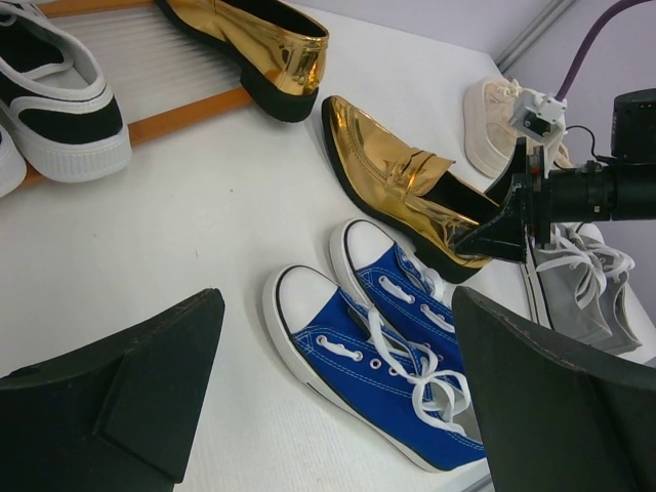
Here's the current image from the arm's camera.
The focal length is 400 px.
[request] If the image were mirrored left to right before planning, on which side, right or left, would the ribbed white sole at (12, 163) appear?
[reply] right
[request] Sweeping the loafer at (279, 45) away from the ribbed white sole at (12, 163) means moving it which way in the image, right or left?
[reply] right
